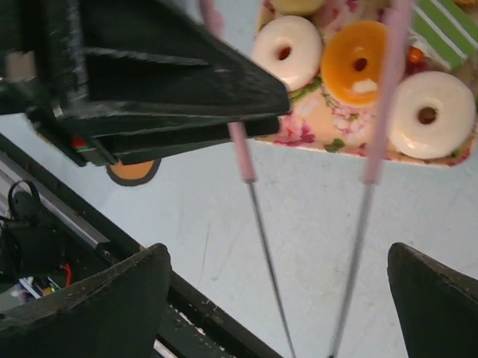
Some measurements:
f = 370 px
1. If the orange sweet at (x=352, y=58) were slid right in the camera's view with the gripper held still, would the two get closer?
no
2. If this photo were mirrored left to right, would the part of the floral tray at (x=327, y=126) end up on the left half?
yes
3. Is it true that the part of the floral tray at (x=327, y=126) is anywhere but the left half of the image?
yes
